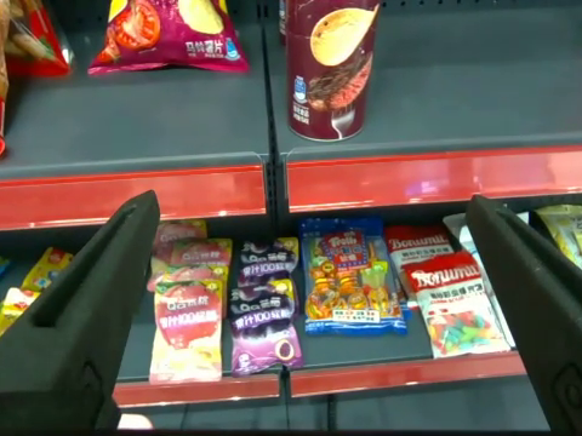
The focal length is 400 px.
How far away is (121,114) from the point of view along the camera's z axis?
369mm

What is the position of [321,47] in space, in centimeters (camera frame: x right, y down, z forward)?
(2.2, -11.7, 27.5)

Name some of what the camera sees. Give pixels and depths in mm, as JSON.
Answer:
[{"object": "purple can", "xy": [329, 61], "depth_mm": 280}]

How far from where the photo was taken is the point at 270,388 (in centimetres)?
61.7

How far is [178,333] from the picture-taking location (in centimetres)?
62.8

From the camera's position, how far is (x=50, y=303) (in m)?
0.081

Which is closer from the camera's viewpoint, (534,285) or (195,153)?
(534,285)

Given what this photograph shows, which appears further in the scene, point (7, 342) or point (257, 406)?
point (257, 406)

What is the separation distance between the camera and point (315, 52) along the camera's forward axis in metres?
0.279

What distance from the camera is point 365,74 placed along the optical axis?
0.981 feet

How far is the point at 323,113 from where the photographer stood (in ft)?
1.012

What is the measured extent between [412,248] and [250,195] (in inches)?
19.25

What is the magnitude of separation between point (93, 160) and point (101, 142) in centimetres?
2.7

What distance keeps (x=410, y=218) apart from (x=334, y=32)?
576 millimetres

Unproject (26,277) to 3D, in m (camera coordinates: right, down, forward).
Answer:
(-0.502, 0.114, 0.750)

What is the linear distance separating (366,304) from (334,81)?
1.450ft

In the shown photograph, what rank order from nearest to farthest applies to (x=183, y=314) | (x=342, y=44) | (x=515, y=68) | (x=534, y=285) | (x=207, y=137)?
(x=534, y=285) < (x=342, y=44) < (x=207, y=137) < (x=515, y=68) < (x=183, y=314)

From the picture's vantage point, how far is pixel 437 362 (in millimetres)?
627
